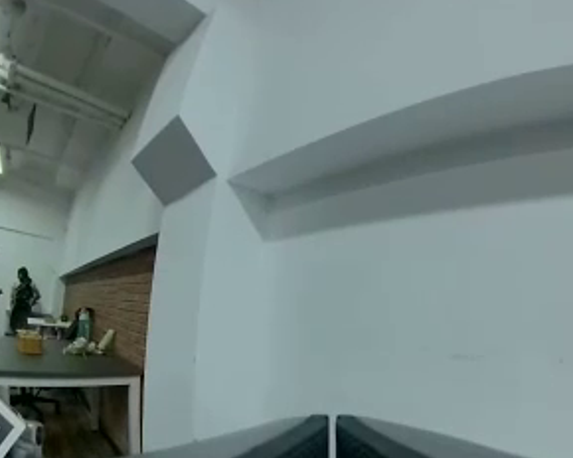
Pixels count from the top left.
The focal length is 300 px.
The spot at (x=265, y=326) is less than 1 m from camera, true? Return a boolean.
True
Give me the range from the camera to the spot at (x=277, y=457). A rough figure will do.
7 cm.
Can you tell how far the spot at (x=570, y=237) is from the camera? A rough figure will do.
37 cm.
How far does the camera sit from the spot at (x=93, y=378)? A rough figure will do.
127 cm.
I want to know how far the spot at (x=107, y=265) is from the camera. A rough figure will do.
246 cm.
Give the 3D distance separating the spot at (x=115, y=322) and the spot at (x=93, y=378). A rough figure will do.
79 cm.
